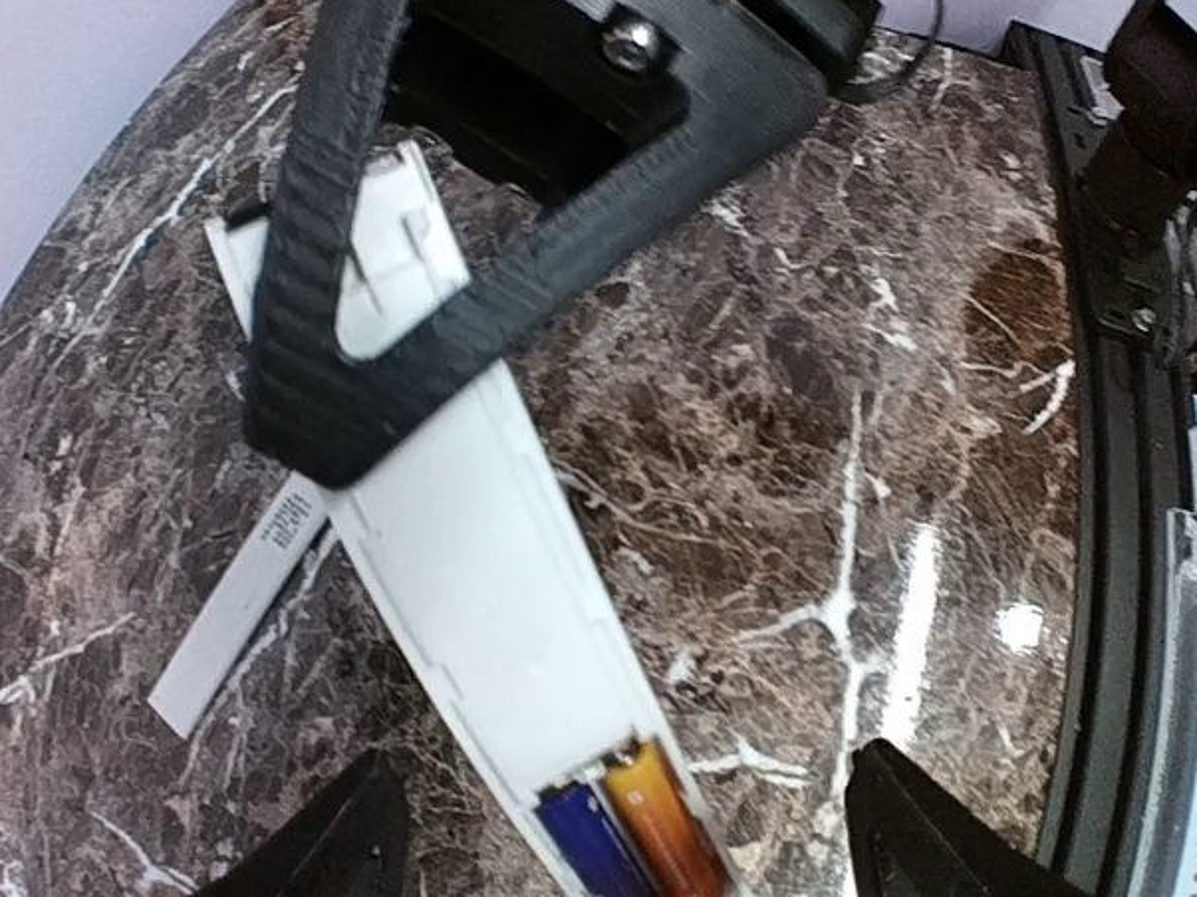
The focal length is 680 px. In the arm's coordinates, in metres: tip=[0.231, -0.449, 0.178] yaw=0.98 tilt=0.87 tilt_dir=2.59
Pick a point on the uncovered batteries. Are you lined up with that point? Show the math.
Uncovered batteries: at (662, 830)
Spot straight below the gripper: (630, 782)
Error right in the picture ≈ 0.004 m
Error up in the picture ≈ -0.009 m
Picture right, in the arm's axes = (cos(yaw), sin(yaw)) = (cos(0.98), sin(0.98)) = (0.557, 0.830)
Picture up, in the arm's axes = (-sin(yaw), cos(yaw)) = (-0.830, 0.557)
Move = error right × picture right + error up × picture up = 0.004 × (0.557, 0.830) + (-0.009) × (-0.830, 0.557) = (0.010, -0.002) m
New position = tip + move = (0.231, -0.449) + (0.010, -0.002) = (0.241, -0.451) m
Distance to move = √(0.010² + (-0.002)²) = 0.010 m
Lined up (within 0.02 m)? 0.010 < 0.02, so yes
